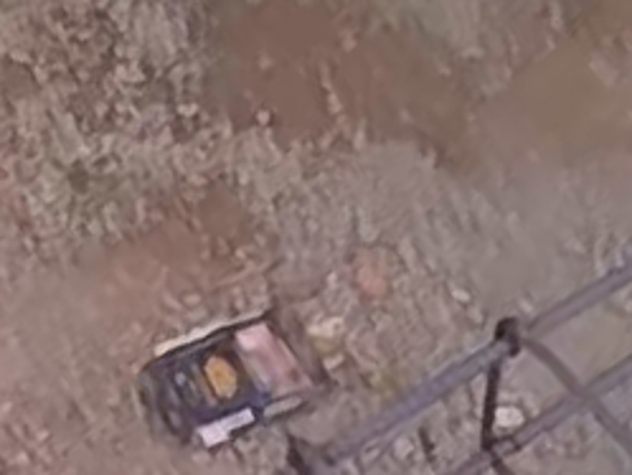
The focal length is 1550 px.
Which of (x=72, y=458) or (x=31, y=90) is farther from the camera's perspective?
(x=31, y=90)

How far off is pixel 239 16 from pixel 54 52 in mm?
163

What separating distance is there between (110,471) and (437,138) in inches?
15.33

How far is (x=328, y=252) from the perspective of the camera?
116.5cm

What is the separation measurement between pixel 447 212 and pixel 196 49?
10.61 inches

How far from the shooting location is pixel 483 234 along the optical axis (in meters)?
1.181

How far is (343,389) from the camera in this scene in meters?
1.084

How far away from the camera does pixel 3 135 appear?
1.243 meters

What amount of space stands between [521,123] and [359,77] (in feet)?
0.451

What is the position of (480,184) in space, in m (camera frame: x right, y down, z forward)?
(0.129, -0.042, 1.219)

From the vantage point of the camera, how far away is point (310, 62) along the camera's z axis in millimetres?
1288

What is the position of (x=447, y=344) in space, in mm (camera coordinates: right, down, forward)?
(94, 75, 1110)

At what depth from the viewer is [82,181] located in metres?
1.218

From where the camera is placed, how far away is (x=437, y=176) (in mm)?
1224

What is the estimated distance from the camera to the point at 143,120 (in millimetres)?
1259

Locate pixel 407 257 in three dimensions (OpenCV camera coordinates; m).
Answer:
(0.068, 0.015, 1.163)

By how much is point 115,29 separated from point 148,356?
13.79 inches

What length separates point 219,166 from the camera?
4.024 feet

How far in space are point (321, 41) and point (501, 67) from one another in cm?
15.2
